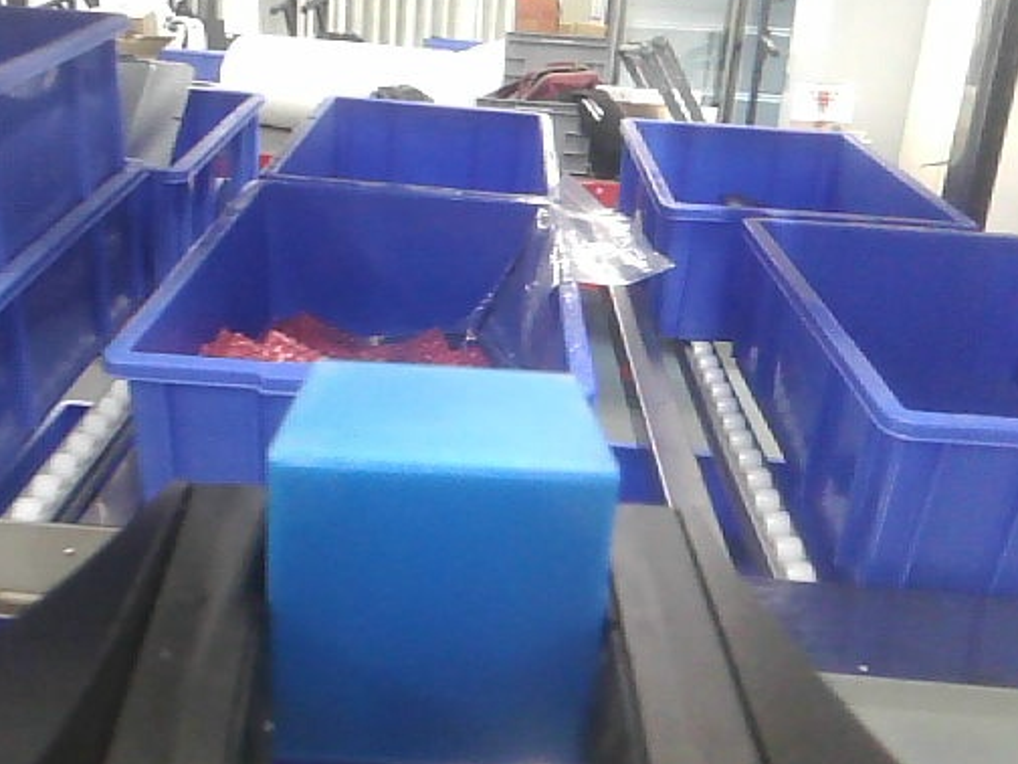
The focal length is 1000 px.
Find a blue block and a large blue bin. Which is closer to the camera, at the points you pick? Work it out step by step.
Blue block: at (445, 496), depth ≈ 9.2 cm
Large blue bin: at (907, 354), depth ≈ 111.6 cm
Comparison: 9.2 < 111.6
Closer: blue block
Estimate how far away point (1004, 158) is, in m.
1.400
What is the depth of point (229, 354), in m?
0.834
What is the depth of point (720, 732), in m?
0.079
